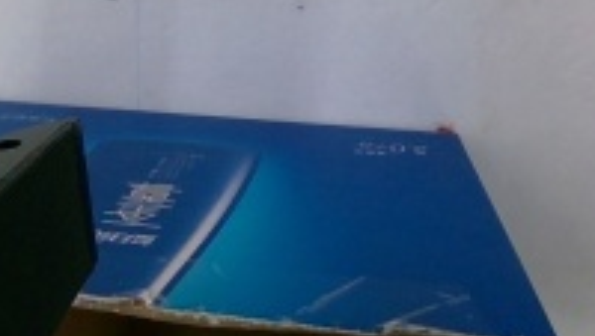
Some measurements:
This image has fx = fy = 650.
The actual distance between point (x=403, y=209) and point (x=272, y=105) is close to 11.0 centimetres.
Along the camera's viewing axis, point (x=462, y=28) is 29.8 centimetres out.
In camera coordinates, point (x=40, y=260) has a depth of 8.8 centimetres.
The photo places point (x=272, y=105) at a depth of 31.8 centimetres.
